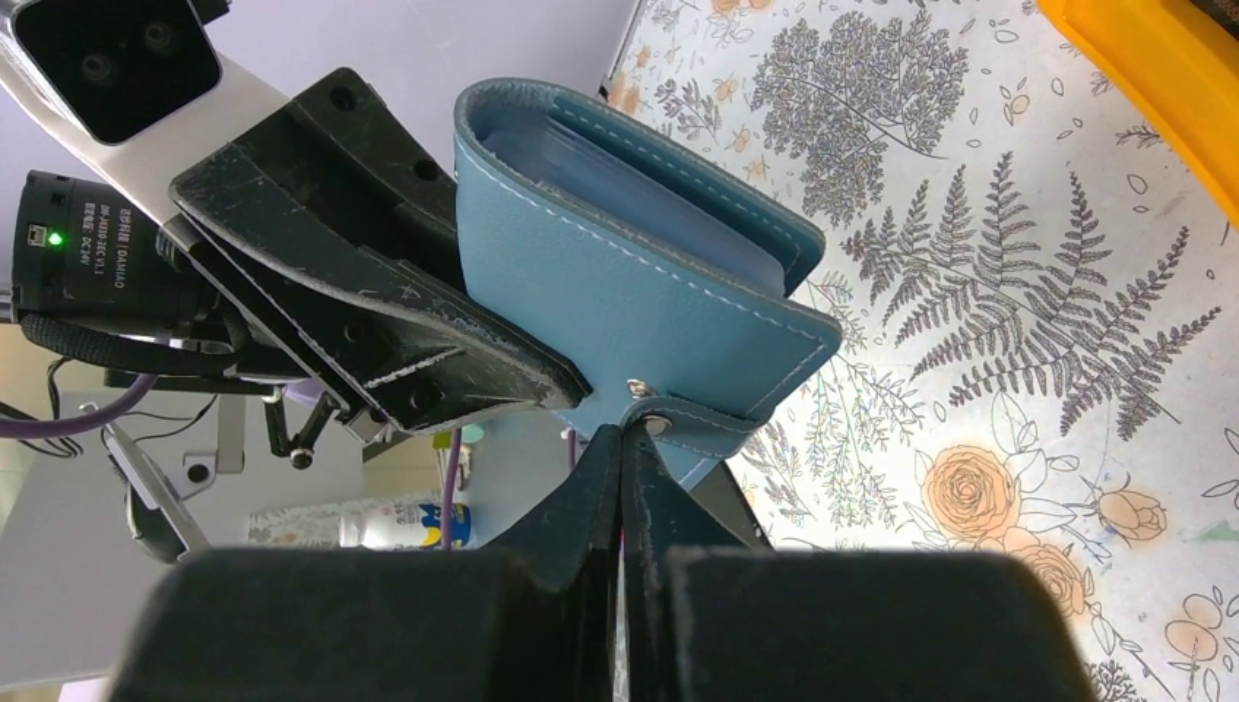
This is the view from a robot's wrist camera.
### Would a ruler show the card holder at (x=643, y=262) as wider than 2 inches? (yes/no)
yes

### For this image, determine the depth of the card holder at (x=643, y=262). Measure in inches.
4.6 inches

